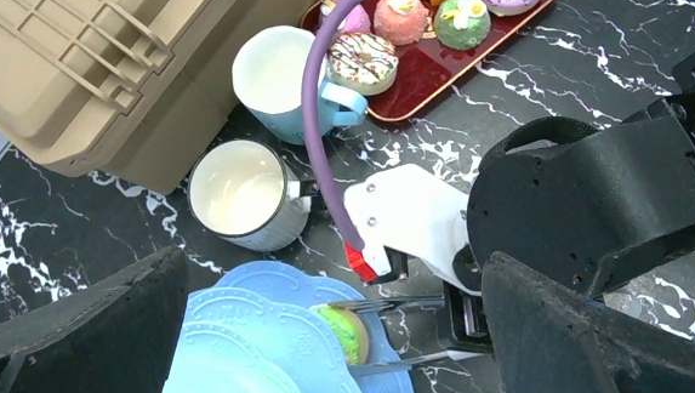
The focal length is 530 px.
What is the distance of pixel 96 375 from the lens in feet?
0.306

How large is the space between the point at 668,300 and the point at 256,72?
0.407 meters

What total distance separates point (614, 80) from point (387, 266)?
0.380 meters

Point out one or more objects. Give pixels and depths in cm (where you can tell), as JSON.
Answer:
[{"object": "light-blue mug", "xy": [279, 81], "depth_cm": 44.5}, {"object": "light-blue three-tier cake stand", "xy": [237, 382], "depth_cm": 29.1}, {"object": "tan toolbox", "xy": [103, 21], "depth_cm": 35.8}, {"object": "dark-red tray", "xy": [432, 81], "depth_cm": 53.2}, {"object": "green donut", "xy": [348, 332]}, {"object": "white mug", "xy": [243, 189], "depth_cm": 44.5}]

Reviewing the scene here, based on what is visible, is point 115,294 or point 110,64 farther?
point 110,64

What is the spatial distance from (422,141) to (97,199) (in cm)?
35.7

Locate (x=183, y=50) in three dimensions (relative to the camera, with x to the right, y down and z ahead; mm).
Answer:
(-126, -112, 399)

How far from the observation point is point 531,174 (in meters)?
0.174

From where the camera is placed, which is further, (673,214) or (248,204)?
(248,204)

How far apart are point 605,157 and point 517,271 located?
5.7 centimetres

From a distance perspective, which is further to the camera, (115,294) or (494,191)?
(494,191)

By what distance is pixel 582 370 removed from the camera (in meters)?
0.087

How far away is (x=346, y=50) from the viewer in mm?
509

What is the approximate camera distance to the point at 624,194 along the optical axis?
0.500 feet

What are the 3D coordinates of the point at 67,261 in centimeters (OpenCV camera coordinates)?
(-30.1, 7.0, 55.7)

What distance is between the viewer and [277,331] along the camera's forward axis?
0.394 meters

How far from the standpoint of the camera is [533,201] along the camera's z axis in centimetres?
17.6

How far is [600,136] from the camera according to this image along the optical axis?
15.9cm
